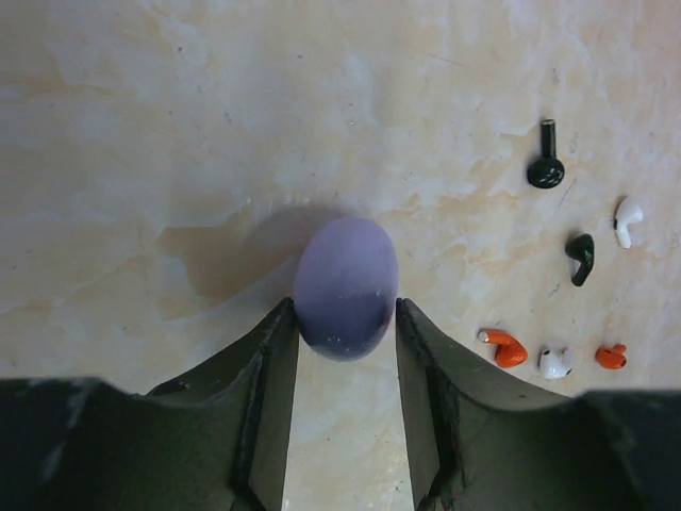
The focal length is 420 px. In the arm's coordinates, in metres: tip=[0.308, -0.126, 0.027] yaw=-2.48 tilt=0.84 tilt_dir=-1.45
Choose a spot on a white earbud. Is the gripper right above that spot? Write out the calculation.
White earbud: at (630, 213)
Going straight down, the gripper lands at: (348, 309)
Offset right in the picture ~ 0.197 m
Offset up in the picture ~ 0.025 m
Picture right, in the arm's axes = (cos(yaw), sin(yaw)) = (cos(-2.48), sin(-2.48)) = (-0.789, -0.614)
Picture up, in the arm's axes = (-sin(yaw), cos(yaw)) = (0.614, -0.789)
Move = offset right * picture right + offset up * picture up = 0.197 * (-0.789, -0.614) + 0.025 * (0.614, -0.789) = (-0.140, -0.141) m
Goal = tip + move = (0.308, -0.126) + (-0.140, -0.141) = (0.168, -0.267) m
Length of the move = sqrt((-0.140)**2 + (-0.141)**2) = 0.199 m
Lined up (within 0.02 m)? 0.199 >= 0.02, so no
